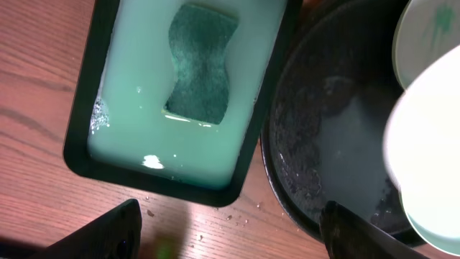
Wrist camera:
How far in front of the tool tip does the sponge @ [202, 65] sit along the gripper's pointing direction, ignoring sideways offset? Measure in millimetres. 177
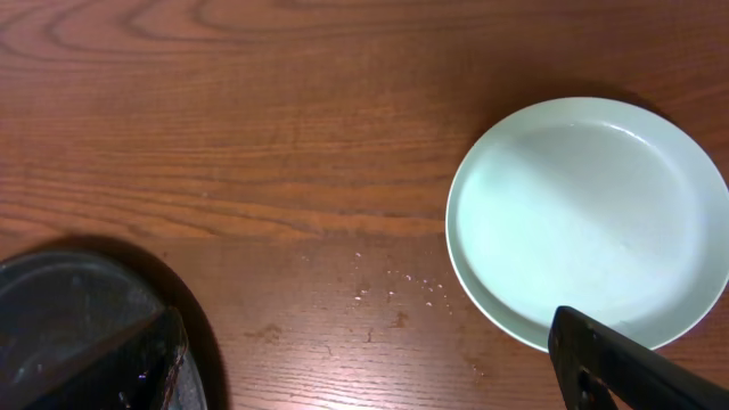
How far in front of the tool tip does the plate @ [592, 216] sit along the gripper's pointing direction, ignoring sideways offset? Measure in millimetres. 183
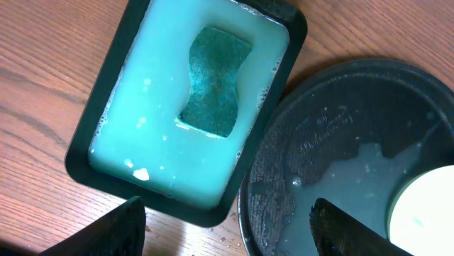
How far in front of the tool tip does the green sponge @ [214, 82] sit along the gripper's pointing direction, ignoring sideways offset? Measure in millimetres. 191
